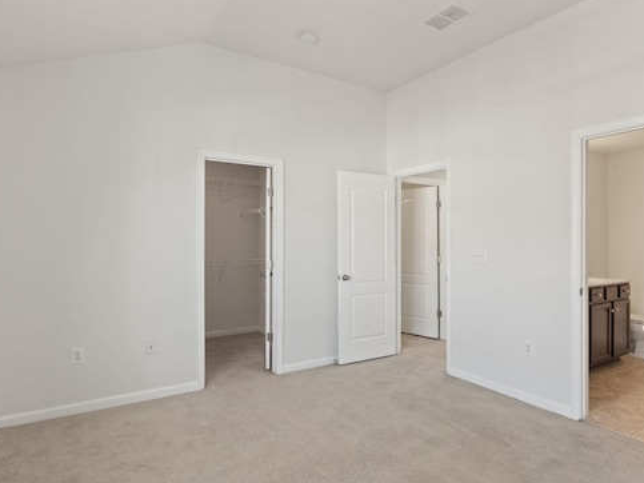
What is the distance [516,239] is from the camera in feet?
11.6

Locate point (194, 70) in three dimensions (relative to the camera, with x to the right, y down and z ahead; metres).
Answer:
(-1.14, -1.53, 3.72)

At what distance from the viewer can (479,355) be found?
3.86m

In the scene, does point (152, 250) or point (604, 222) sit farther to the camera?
point (604, 222)

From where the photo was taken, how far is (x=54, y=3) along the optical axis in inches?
93.7

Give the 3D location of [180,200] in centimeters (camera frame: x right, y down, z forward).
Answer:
(-123, -35, 363)

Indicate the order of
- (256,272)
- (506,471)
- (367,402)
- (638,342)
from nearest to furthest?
(506,471)
(367,402)
(638,342)
(256,272)

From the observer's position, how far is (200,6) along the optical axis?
118 inches

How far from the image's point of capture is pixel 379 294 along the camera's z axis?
4.69m

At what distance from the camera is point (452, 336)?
4.11 m

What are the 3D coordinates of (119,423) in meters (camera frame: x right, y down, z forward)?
(-1.46, 1.31, 3.04)

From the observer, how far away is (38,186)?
308 centimetres

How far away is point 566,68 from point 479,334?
2.31 meters

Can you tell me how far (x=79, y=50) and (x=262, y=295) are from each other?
3.78 meters

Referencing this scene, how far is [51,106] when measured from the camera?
10.3 feet

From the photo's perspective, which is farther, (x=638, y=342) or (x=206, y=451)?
(x=638, y=342)

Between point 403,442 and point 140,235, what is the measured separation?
8.33ft

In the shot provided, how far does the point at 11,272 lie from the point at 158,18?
211 cm

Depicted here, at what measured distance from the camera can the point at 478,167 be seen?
387 cm

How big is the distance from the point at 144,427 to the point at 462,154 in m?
3.54

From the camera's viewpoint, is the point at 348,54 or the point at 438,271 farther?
the point at 438,271

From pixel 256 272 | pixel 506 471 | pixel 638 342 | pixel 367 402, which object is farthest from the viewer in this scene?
pixel 256 272

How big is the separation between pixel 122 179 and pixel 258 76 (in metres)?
1.63
